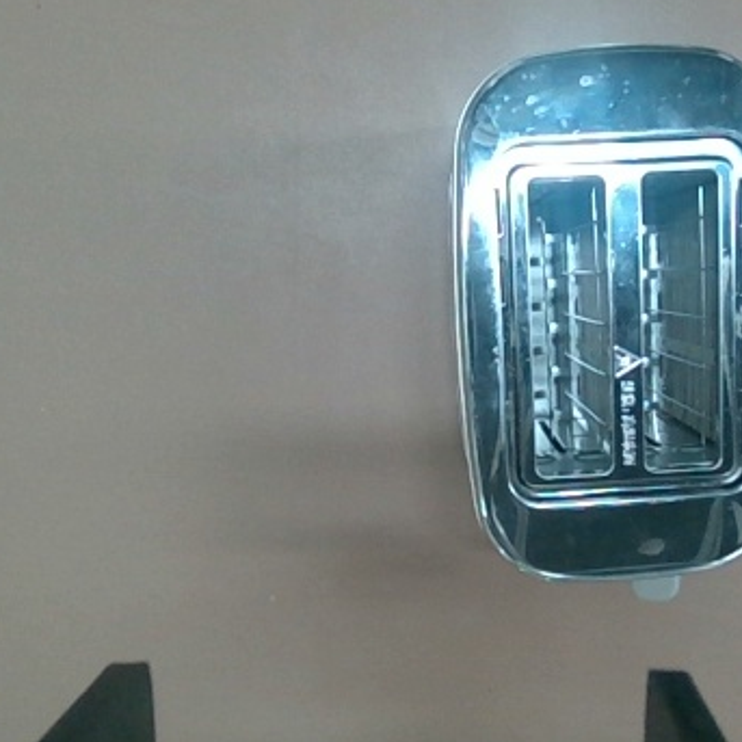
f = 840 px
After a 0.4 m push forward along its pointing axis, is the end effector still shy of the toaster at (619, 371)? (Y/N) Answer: N
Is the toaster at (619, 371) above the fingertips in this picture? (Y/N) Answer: Y
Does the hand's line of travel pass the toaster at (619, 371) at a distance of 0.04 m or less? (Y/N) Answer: N
